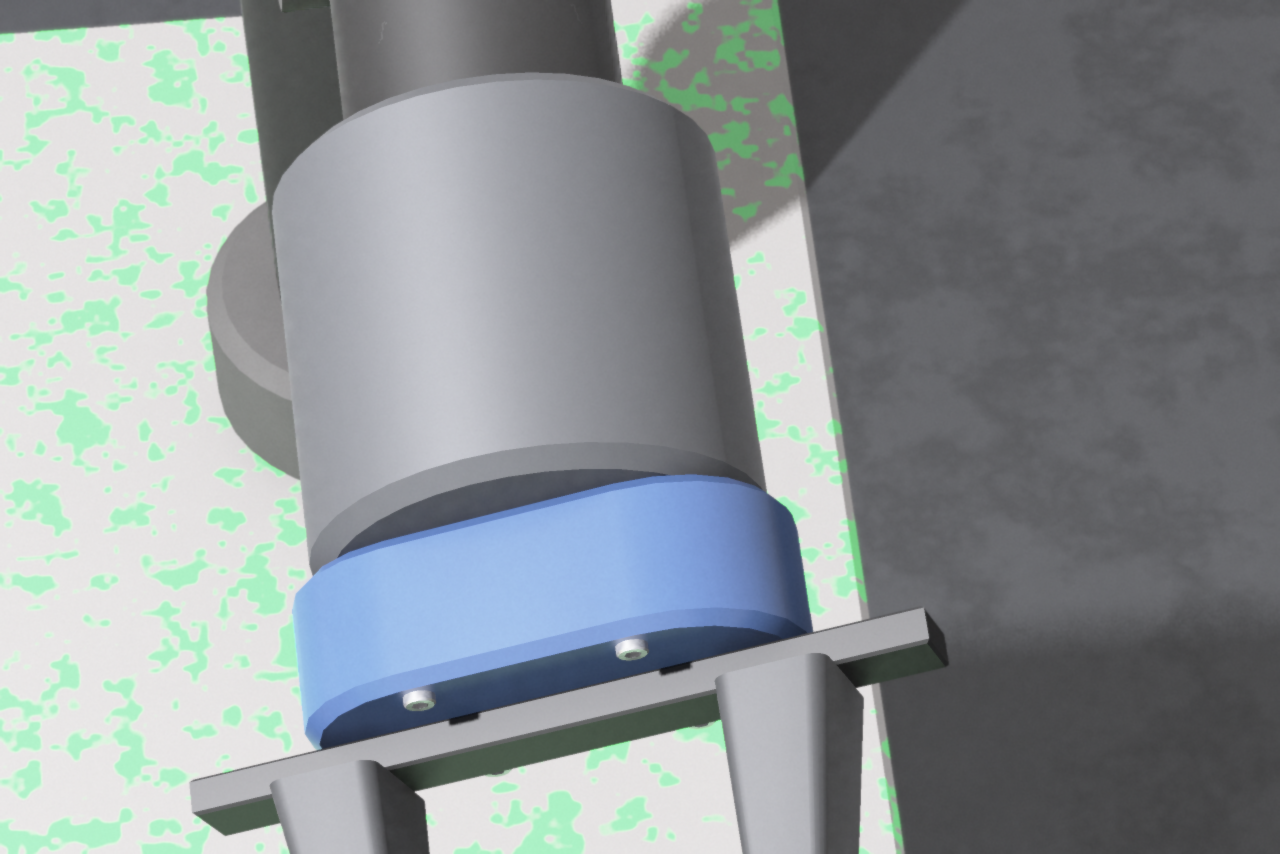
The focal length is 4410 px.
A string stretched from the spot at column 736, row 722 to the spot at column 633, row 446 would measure four centimetres.
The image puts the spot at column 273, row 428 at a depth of ninety-nine centimetres.
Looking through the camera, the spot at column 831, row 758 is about sixty-five centimetres away.
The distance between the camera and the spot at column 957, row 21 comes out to two hundred thirty centimetres.
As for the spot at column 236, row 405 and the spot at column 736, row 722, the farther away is the spot at column 236, row 405.
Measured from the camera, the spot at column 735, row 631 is sixty-six centimetres away.
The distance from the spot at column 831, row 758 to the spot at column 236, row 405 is thirty-seven centimetres.
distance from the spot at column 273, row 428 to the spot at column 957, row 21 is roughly one hundred thirty-four centimetres
